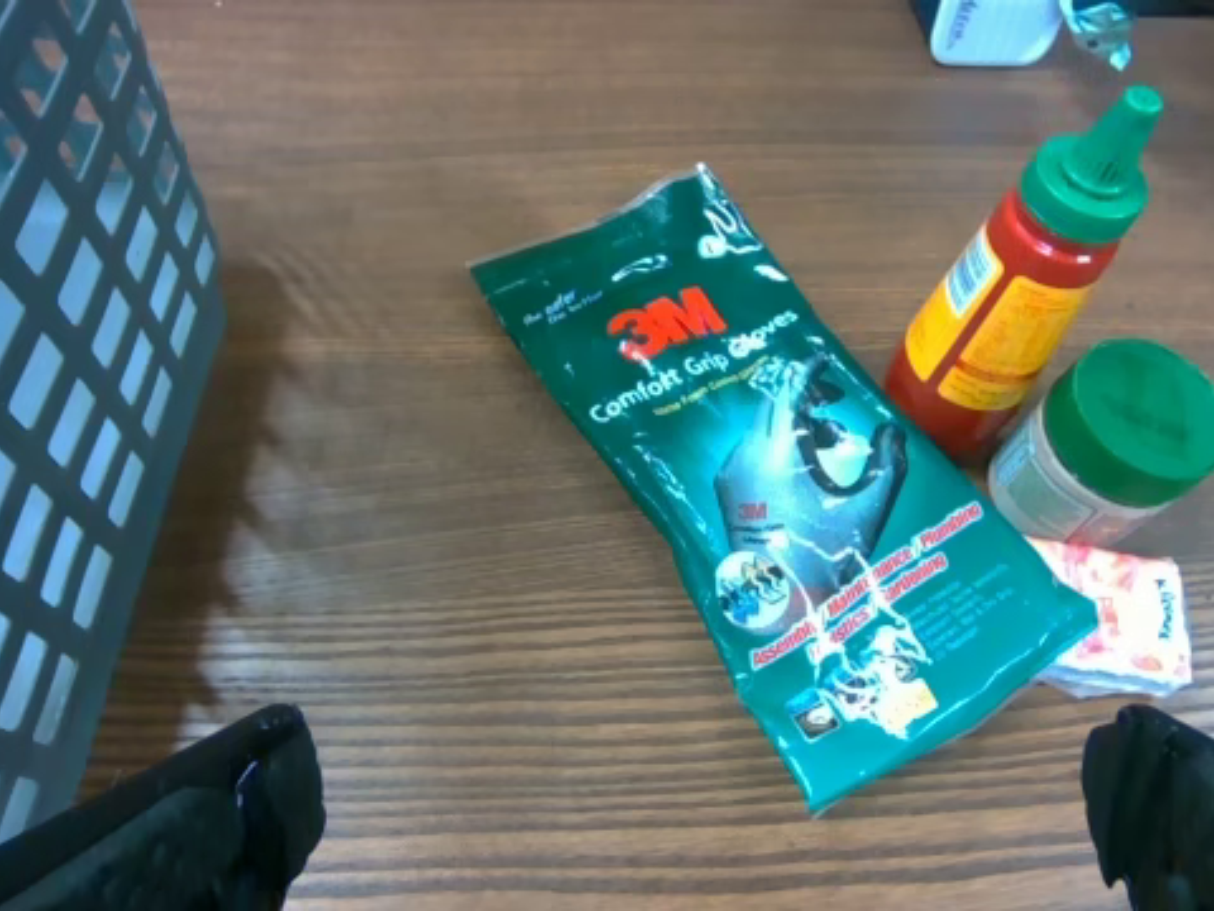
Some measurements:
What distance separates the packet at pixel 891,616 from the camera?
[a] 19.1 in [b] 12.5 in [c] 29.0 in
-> b
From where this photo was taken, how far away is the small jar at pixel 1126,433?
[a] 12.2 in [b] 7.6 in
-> a
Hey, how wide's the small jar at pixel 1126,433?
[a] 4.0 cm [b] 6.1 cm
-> b
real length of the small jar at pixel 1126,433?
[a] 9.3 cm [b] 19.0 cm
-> a
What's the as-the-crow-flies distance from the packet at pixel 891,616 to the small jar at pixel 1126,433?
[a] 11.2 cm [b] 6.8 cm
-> a
